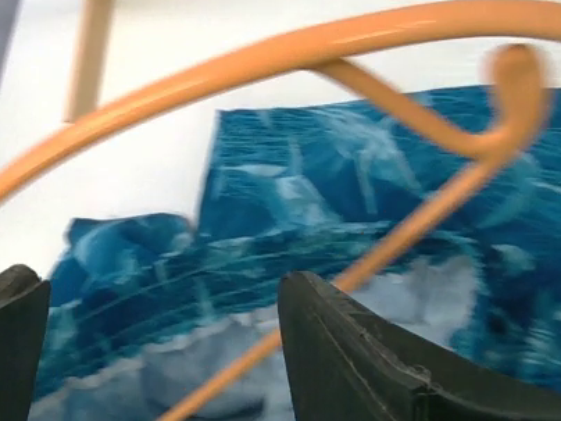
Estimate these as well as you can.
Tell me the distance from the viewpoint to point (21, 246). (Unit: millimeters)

571

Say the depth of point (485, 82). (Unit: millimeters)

333

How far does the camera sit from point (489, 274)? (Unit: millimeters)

291

